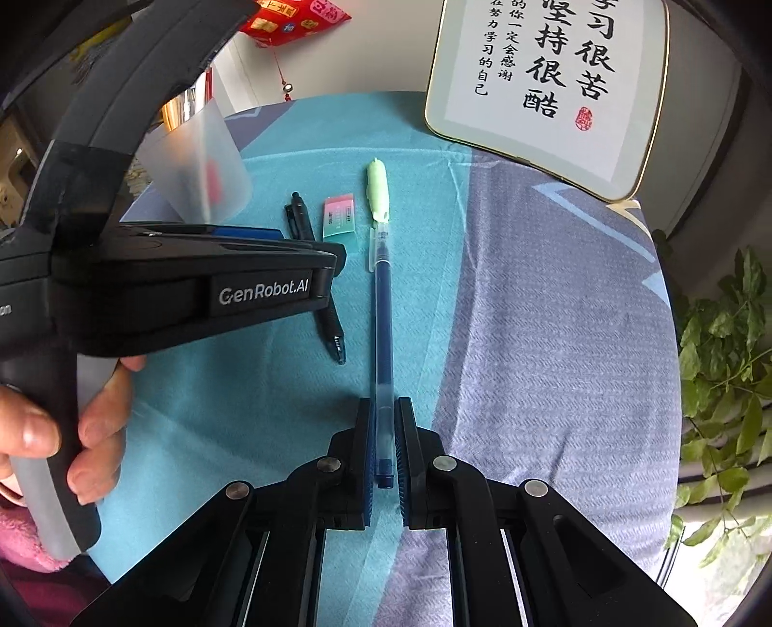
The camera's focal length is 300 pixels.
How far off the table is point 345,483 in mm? 47 mm.
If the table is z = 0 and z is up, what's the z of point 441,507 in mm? 49 mm.
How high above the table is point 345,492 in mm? 49 mm.
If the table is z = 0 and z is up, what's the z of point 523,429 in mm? 0 mm.
